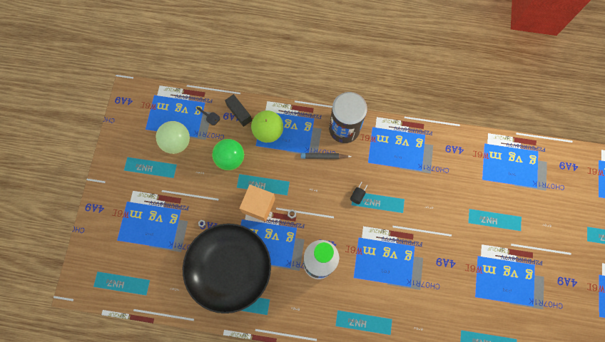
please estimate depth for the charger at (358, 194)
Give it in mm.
About 968 millimetres.
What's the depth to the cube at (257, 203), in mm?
About 938 millimetres.
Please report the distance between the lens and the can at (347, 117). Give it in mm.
About 909 millimetres.
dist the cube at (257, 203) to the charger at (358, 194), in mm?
About 201 millimetres.
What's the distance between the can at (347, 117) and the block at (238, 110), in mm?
About 241 millimetres.
